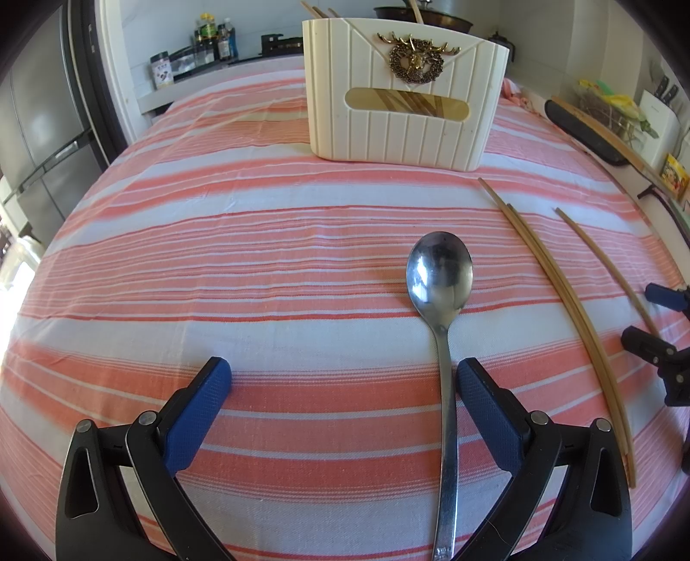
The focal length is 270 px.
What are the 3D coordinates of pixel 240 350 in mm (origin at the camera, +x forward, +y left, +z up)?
(113, 47, -30)

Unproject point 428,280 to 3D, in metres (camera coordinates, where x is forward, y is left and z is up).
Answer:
(0.119, -0.040, 0.002)

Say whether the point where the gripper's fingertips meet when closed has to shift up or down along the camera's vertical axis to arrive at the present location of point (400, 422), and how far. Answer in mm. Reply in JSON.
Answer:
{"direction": "down", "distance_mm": 20}

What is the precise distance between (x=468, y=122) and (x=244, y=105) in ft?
1.127

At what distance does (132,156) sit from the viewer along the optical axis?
27.6cm

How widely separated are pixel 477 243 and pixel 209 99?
1.828 ft

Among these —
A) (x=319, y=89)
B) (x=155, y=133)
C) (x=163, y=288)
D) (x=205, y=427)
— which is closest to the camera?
(x=205, y=427)

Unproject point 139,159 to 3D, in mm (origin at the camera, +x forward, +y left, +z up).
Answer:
(254, 276, 171)

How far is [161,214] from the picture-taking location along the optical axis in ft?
0.570

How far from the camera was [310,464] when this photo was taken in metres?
0.085

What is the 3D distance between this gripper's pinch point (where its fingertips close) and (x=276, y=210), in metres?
0.103

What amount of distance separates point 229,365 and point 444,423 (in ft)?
0.316

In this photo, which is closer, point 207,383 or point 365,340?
point 207,383

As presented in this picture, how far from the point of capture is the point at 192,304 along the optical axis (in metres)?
0.127

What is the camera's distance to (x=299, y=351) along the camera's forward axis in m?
0.114

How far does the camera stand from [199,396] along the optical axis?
0.259ft

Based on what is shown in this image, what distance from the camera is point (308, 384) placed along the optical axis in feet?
0.346

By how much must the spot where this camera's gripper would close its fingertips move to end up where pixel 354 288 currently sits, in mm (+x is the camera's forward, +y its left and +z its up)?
(2, -6, 34)

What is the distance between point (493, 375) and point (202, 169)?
27.3cm

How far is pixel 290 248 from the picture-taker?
0.488 ft

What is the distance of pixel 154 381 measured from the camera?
0.332ft

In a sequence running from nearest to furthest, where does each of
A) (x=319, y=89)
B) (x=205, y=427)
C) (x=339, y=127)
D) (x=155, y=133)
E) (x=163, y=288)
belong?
(x=205, y=427), (x=163, y=288), (x=319, y=89), (x=339, y=127), (x=155, y=133)

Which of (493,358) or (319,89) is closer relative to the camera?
(493,358)

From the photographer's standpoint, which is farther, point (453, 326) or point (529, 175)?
point (529, 175)

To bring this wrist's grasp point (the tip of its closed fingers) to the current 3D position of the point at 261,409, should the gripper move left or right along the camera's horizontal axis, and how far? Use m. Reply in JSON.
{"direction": "left", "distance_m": 0.033}

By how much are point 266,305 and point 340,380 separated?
5.1 cm

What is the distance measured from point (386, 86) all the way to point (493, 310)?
0.542 feet
